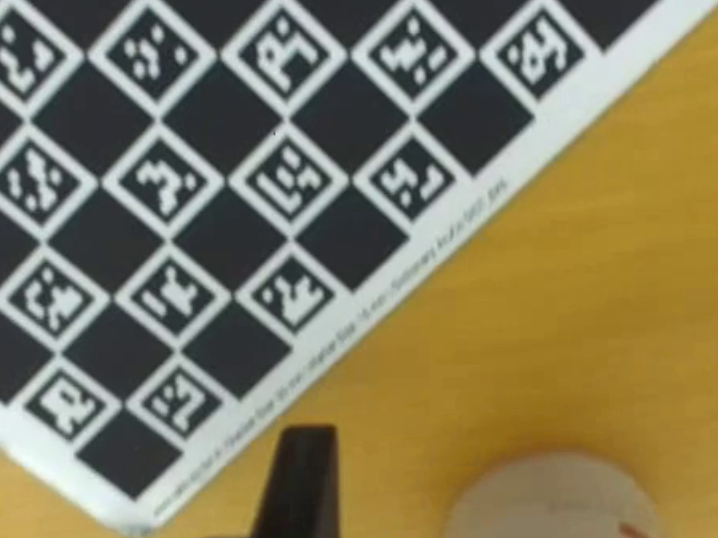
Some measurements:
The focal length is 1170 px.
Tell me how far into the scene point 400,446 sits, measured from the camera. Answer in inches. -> approximately 11.9 inches
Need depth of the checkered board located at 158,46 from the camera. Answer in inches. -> approximately 10.1 inches
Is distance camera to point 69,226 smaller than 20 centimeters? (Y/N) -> N
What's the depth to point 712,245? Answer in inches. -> approximately 11.0 inches
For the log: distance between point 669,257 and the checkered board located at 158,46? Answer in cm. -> approximately 12.9 centimeters
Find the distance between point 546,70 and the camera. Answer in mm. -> approximately 259 millimeters
